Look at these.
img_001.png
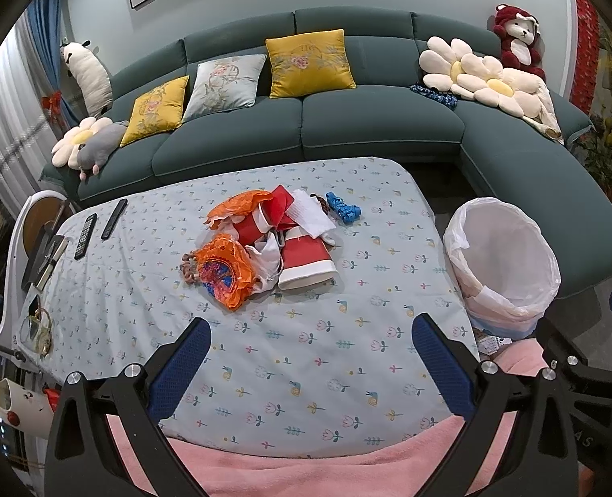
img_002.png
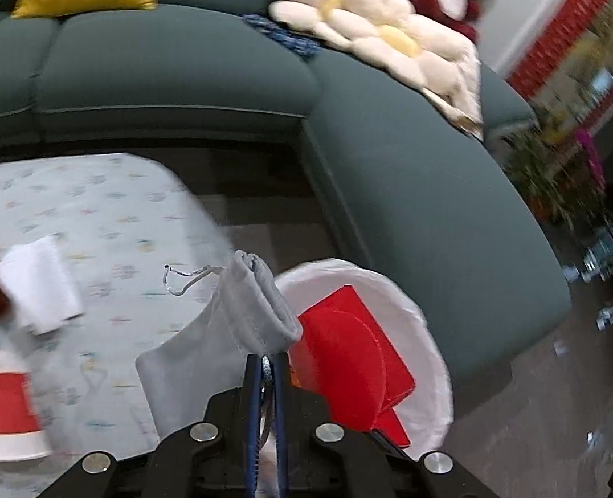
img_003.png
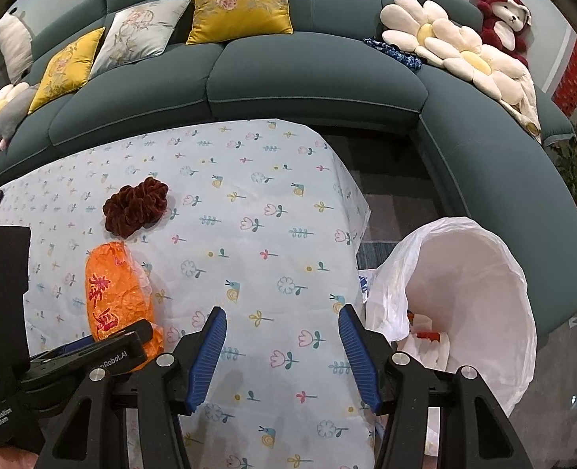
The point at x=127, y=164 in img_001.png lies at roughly 95.7cm from the camera.
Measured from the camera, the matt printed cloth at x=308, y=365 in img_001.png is 29.5cm away.
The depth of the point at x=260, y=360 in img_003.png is 18.7cm.
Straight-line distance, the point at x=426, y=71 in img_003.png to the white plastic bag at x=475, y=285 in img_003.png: 85.8cm.
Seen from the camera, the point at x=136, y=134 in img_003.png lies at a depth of 66.7cm.
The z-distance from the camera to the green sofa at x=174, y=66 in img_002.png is 67.5cm.
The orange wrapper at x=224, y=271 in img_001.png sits 37.8cm from the camera.
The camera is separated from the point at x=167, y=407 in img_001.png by 6.5cm.
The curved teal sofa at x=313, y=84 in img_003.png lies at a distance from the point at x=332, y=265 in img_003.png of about 60.1cm.
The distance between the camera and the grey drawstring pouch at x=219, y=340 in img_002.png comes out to 13.0cm.
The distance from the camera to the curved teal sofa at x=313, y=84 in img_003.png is 61.2cm.
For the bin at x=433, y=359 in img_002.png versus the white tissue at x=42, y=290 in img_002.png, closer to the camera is the white tissue.
